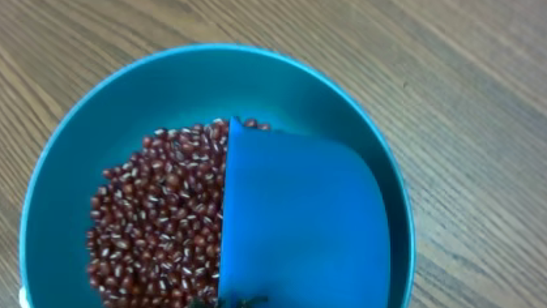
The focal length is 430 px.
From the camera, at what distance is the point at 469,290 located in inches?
10.22

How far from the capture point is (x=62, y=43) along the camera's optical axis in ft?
1.00

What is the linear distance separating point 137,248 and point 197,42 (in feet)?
0.50

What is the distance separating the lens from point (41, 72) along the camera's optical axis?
0.987 ft

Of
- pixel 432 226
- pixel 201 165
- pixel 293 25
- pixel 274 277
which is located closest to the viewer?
pixel 274 277

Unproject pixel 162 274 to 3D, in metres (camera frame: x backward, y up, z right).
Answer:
(-0.218, -0.064, -0.059)

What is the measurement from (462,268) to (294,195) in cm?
19.1

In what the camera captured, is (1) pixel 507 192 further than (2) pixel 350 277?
Yes

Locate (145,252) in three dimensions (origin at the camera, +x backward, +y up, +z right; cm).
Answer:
(-21.8, -5.2, -6.8)

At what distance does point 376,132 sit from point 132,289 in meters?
0.14

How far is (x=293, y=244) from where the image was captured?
0.11m

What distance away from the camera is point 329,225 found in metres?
0.12

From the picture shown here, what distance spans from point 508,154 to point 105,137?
0.24 meters

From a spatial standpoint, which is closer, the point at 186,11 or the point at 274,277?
the point at 274,277

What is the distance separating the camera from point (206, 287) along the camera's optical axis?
217 millimetres

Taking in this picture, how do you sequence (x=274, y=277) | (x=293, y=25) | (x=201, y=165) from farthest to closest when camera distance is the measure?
(x=293, y=25) > (x=201, y=165) > (x=274, y=277)

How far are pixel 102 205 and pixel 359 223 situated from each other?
151mm

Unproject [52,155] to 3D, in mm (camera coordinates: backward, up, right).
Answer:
(-182, -1, -100)

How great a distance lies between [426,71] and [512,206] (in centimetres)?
9.8

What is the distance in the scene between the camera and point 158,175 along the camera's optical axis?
225 millimetres

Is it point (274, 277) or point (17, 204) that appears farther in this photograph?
point (17, 204)

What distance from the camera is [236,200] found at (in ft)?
0.36

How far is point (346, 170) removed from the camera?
0.416ft
